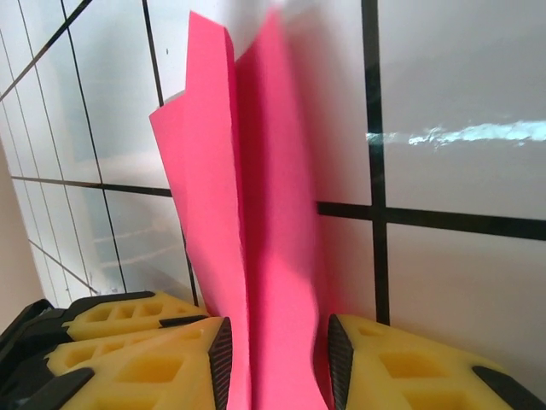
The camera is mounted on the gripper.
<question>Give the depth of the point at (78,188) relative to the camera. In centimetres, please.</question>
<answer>26.9</answer>
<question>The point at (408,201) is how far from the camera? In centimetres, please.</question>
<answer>7.7</answer>
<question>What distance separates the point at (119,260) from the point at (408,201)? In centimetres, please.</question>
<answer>21.5</answer>
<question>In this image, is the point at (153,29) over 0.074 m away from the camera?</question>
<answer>yes</answer>
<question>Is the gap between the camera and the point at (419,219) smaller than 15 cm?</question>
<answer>yes</answer>
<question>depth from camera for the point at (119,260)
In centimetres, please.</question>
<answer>23.6</answer>
